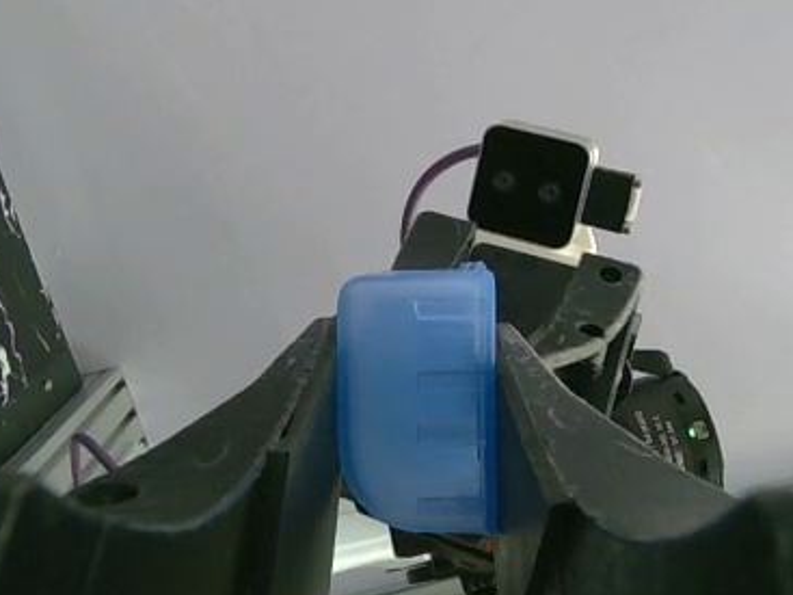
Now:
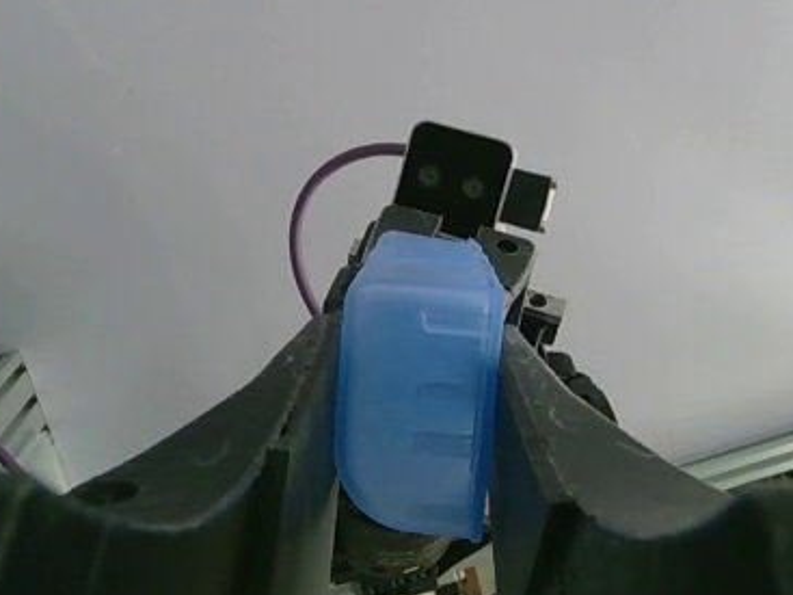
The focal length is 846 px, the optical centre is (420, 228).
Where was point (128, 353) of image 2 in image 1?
[220, 370]
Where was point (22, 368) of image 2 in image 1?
[122, 383]
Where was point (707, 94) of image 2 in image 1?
[788, 111]
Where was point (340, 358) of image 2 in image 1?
on the gripper
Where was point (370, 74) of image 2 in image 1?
[448, 100]
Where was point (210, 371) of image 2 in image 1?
hidden
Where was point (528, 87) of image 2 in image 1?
[604, 109]
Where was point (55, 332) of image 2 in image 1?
[152, 349]
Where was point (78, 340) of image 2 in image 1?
[174, 357]
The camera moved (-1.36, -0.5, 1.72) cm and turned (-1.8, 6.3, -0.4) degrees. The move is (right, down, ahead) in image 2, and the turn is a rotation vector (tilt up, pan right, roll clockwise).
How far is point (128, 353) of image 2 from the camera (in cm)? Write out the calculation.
Match in image 1: (220, 370)
Lens distortion: small
Without the rotation = (220, 370) rotated by (1.8, -6.3, 0.4) degrees = (119, 345)
Disparity in x = 119 − 128 = -9 px, too small to triangulate
Depth ≈ 74.2 cm
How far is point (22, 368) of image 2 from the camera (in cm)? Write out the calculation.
Match in image 1: (122, 383)
Lens distortion: small
Without the rotation = (122, 383) rotated by (1.8, -6.3, 0.4) degrees = (14, 360)
Disparity in x = 14 − 22 = -8 px, too small to triangulate
Depth ≈ 72.5 cm
